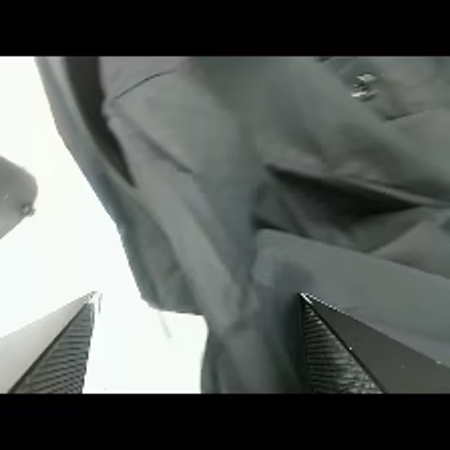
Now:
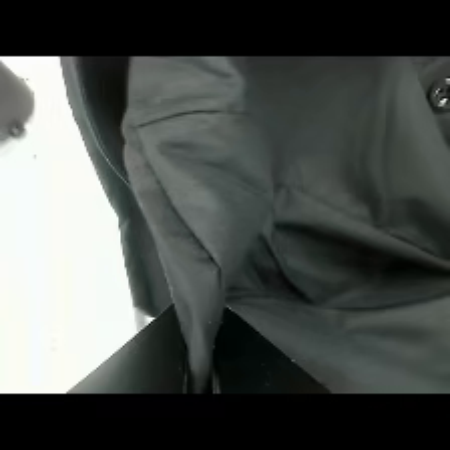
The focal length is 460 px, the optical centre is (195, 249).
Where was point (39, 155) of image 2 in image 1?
[52, 227]
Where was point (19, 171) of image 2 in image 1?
[36, 245]
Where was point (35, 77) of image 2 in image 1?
[36, 162]
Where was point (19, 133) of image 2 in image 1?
[28, 212]
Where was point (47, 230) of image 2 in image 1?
[71, 289]
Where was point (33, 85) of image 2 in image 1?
[36, 169]
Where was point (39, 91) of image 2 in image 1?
[42, 173]
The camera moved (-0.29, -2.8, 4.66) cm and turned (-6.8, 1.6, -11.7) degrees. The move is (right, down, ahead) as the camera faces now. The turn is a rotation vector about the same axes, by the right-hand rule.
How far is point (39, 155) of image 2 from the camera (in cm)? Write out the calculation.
Same point in image 1: (52, 227)
Lens distortion: small
Without the rotation = (52, 227) rotated by (6.8, -1.6, 11.7) degrees = (49, 141)
Parallax in y = 141 - 155 = -14 px
Pixels from centre = 141 - 249 = -108 px
Depth = (focal length × move down - pixels from centre × move ahead) / parallax = (460 × (-2.8) - (-108) × 4.66) / (-14) = (-1288 - (-503.28)) / (-14) = -784.72 / (-14) = 56.1 cm
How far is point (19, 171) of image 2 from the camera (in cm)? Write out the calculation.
Same point in image 1: (36, 245)
Lens distortion: small
Without the rotation = (36, 245) rotated by (6.8, -1.6, 11.7) degrees = (29, 156)
Parallax in y = 156 - 171 = -15 px
Pixels from centre = 156 - 249 = -93 px
Depth = (focal length × move down - pixels from centre × move ahead) / parallax = (460 × (-2.8) - (-93) × 4.66) / (-15) = (-1288 - (-433.38)) / (-15) = -854.62 / (-15) = 57.0 cm
